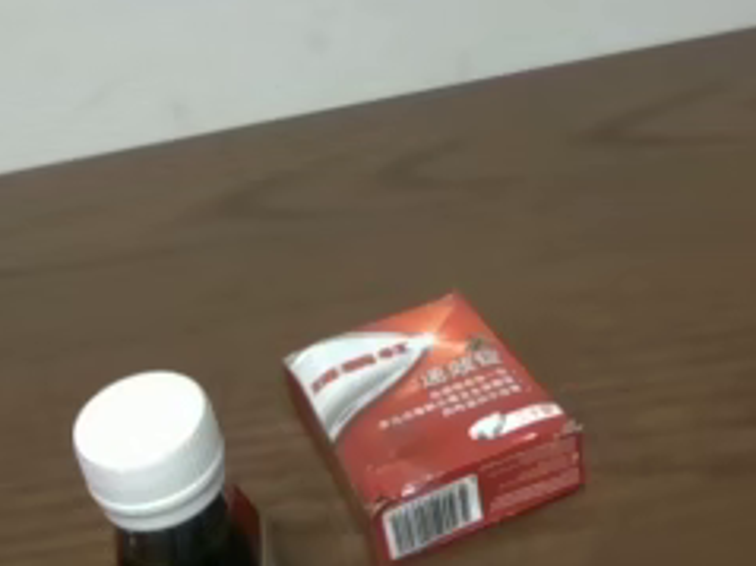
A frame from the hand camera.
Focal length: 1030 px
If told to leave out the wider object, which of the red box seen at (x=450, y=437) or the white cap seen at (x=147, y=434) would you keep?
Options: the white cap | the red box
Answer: the white cap
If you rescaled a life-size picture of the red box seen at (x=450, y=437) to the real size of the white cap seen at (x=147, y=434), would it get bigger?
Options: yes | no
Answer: no
